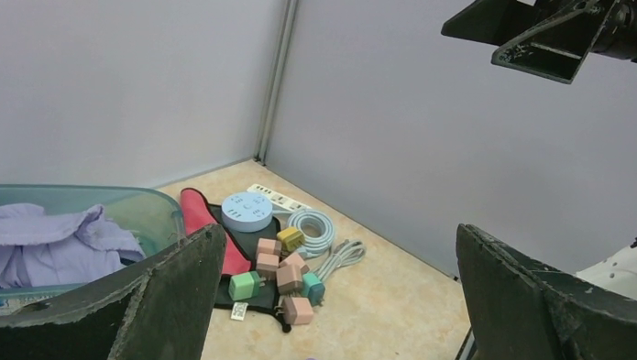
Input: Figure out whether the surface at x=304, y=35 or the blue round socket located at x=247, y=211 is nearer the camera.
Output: The blue round socket located at x=247, y=211 sits closer.
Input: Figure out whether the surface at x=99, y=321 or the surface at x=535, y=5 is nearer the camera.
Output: The surface at x=99, y=321 sits closer.
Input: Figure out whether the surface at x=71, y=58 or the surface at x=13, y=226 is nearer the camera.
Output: The surface at x=13, y=226 sits closer.
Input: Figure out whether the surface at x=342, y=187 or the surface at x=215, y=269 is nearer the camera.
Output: The surface at x=215, y=269 sits closer.
